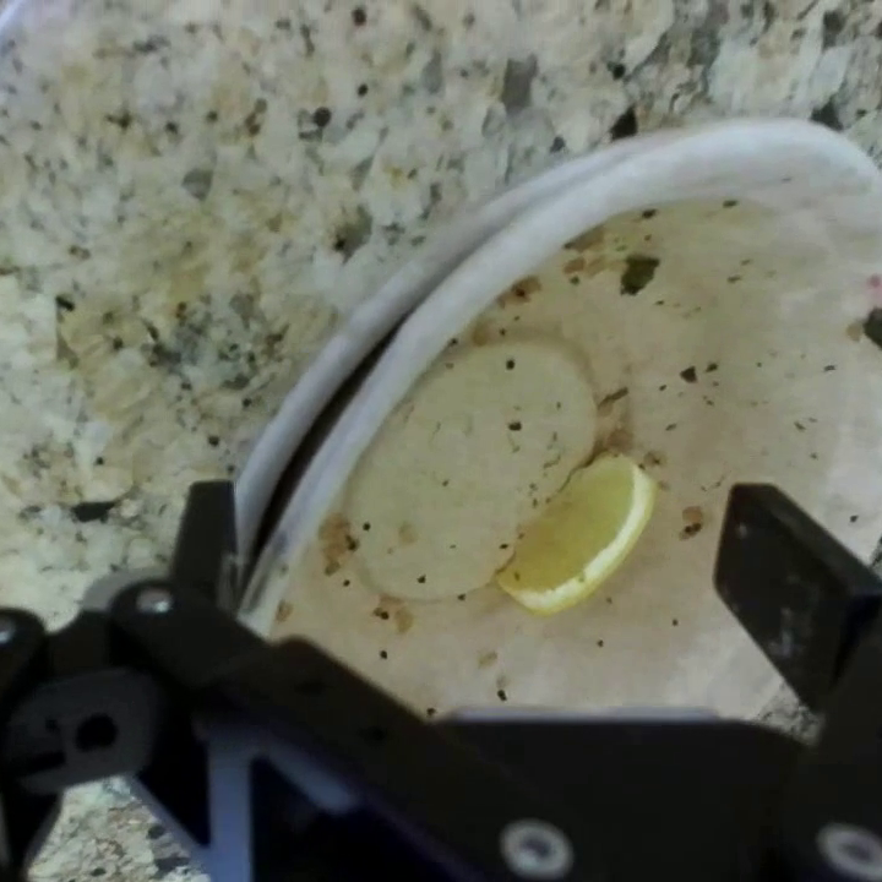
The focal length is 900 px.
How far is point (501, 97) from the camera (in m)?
0.22
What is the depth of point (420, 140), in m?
0.21
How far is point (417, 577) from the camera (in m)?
0.27
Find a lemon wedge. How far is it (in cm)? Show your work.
Pixel: (578, 532)
Edge pixels: (516, 601), (646, 472)
Span in the image = √((646 - 516)² + (601 - 472)²) = 183 px
Real span ≈ 5.6 cm
Distance from the camera = focal length × real span / span in the image = 900 × 5.6 / 183 = 27.5 cm
